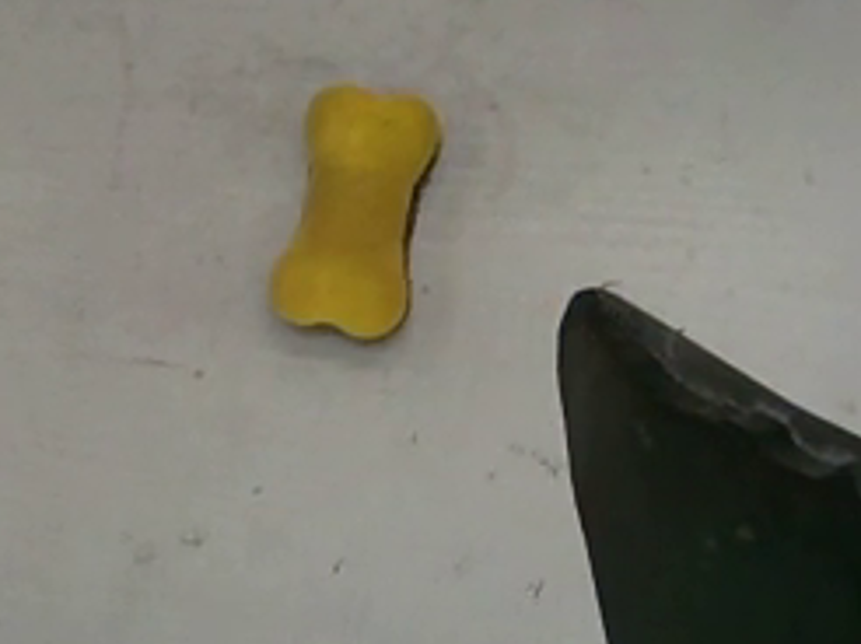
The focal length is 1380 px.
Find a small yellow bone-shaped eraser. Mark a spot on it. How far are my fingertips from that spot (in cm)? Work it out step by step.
Where the fingertips would meet: pixel (187, 317), depth ≈ 14.9 cm
Small yellow bone-shaped eraser: pixel (341, 274), depth ≈ 39.5 cm
Ahead = object depth - fingertip depth = 39.5 - 14.9 = 24.6 cm
Right of the fingertips ≈ 3.4 cm
Down from the fingertips ≈ 1.5 cm
Distance = √(ahead² + right² + down²) = √(24.6² + 3.4² + 1.5²) = 24.9 cm
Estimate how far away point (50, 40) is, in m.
0.445
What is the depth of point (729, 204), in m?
0.401
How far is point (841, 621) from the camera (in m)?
0.080
